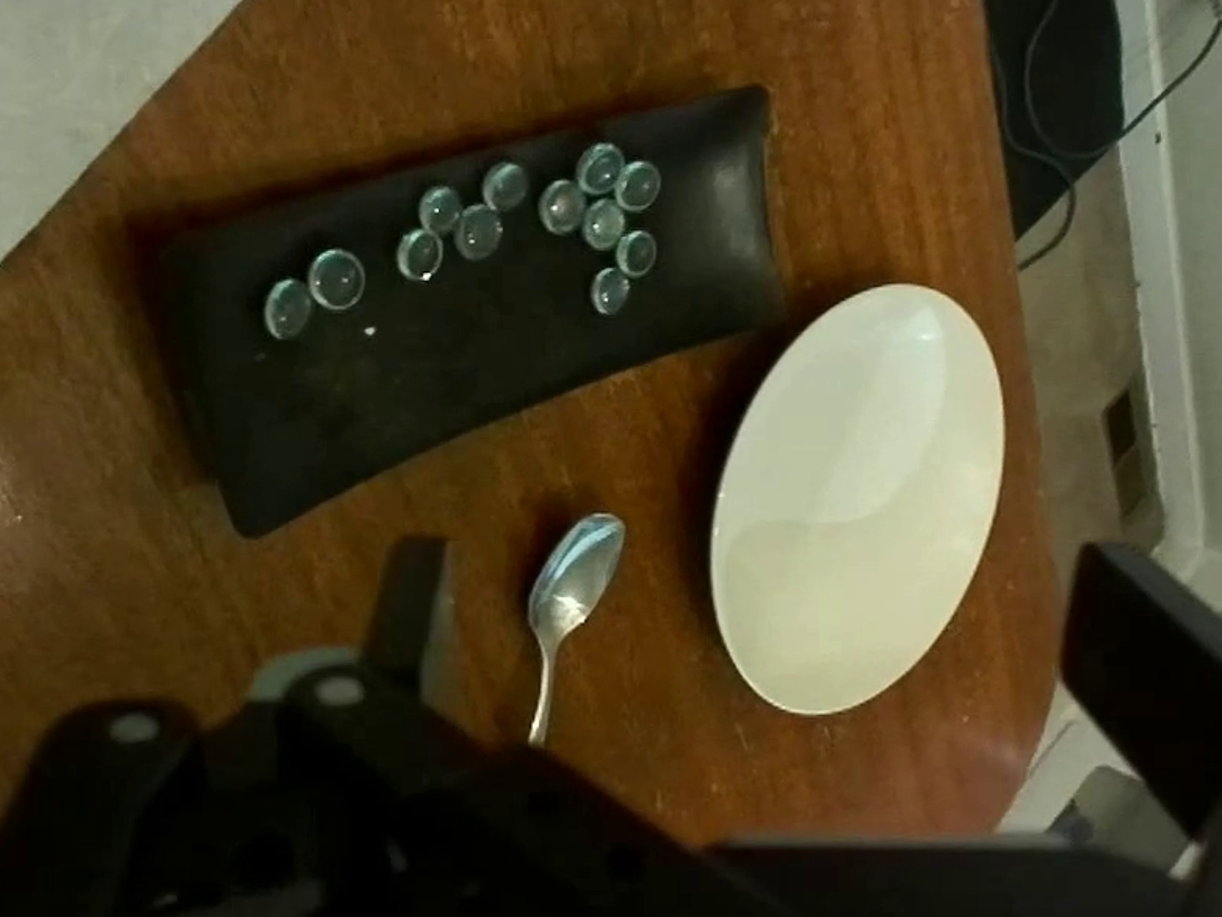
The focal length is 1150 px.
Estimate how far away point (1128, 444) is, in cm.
239.7
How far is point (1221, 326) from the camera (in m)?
2.208
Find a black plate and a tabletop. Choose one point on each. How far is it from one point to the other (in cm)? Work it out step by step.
Black plate: at (466, 345), depth ≈ 43.4 cm
Tabletop: at (58, 516), depth ≈ 37.0 cm
Difference in the image plane ≈ 14.1 cm
Depth difference = 43.4 − 37.0 = 6.4 cm
Total distance = √(difference in the image plane² + depth difference²) = √(14.1² + 6.4²) = 15.5 cm
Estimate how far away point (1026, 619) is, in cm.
74.6
